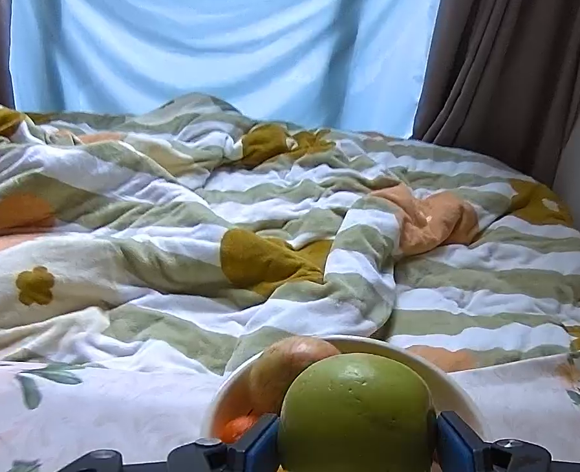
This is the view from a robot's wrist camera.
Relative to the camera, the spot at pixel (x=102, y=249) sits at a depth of 0.7 metres.
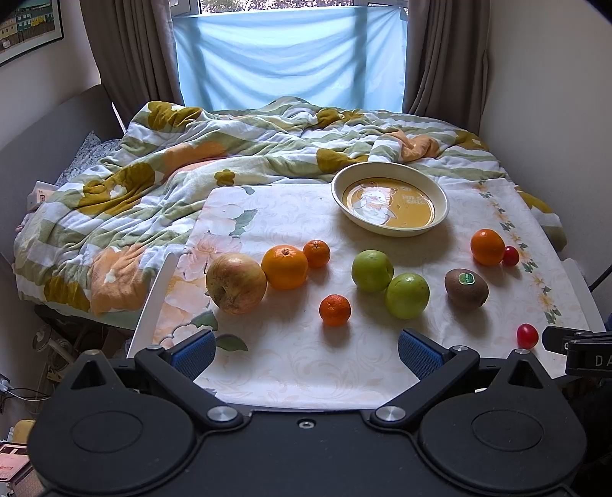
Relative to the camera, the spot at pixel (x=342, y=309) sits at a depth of 0.3 metres.
